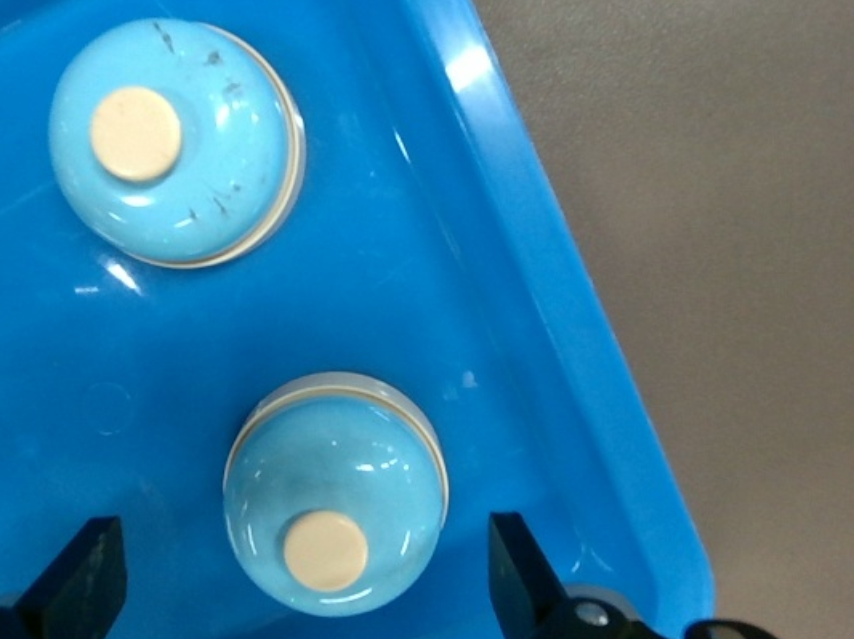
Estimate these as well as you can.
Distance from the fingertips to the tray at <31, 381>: 0.095 metres.
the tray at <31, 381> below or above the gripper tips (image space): Above.
